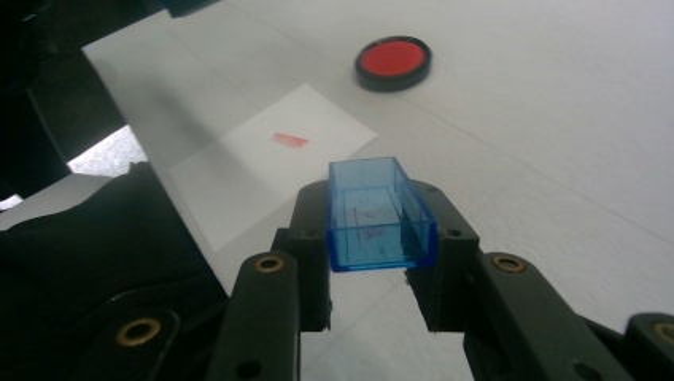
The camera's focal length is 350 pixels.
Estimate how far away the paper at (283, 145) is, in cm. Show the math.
Actual size ≈ 14.7 cm
Opposite edges: (191, 212), (337, 108)
Apparent size = √((337 - 191)² + (212 - 108)²) = 179 px
Distance from the camera = focal length × actual size / apparent size = 350 × 14.7 / 179 = 28.7 cm
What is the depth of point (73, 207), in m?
0.308
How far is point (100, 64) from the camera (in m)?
0.445
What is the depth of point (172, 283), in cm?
22.9
